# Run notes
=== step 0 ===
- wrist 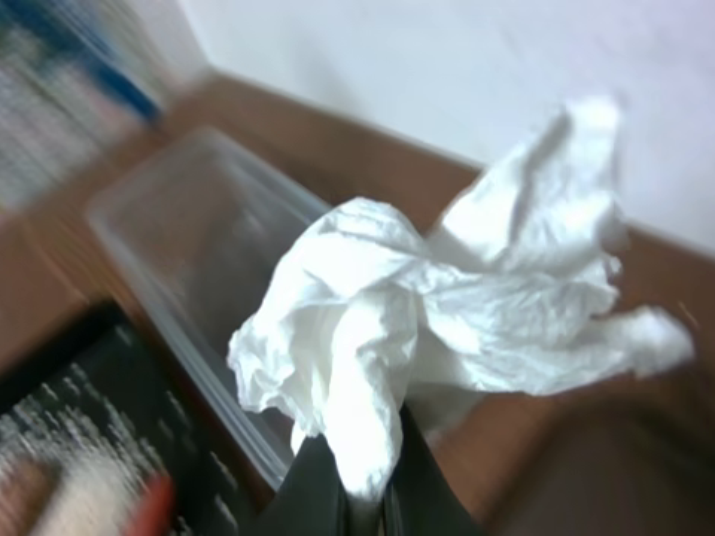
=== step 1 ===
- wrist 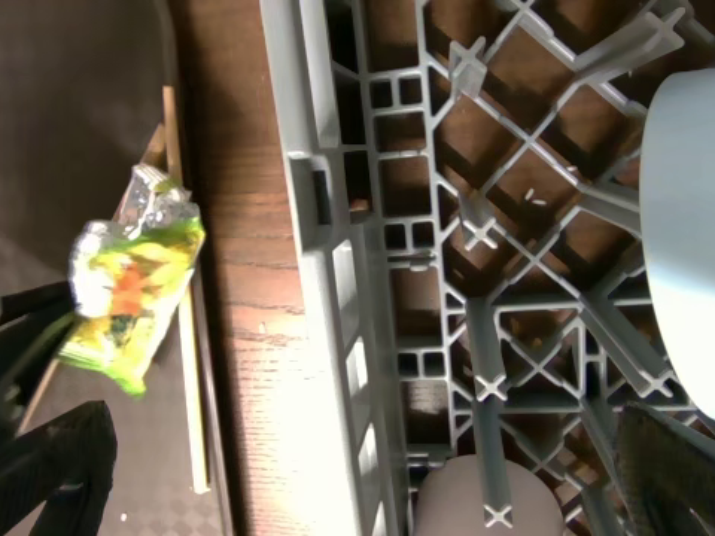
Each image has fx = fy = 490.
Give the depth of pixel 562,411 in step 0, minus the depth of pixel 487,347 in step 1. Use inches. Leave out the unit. 4.5
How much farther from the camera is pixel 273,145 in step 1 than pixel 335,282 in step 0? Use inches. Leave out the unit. 5.8
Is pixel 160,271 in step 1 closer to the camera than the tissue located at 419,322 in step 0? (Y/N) N
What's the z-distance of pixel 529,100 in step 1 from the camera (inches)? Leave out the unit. 8.8
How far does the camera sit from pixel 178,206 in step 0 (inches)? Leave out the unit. 17.7
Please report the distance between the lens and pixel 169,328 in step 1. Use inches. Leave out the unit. 11.3
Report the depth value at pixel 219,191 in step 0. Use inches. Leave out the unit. 18.3
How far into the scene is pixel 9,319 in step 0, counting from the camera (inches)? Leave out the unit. 19.9
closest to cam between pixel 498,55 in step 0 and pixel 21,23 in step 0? pixel 498,55 in step 0
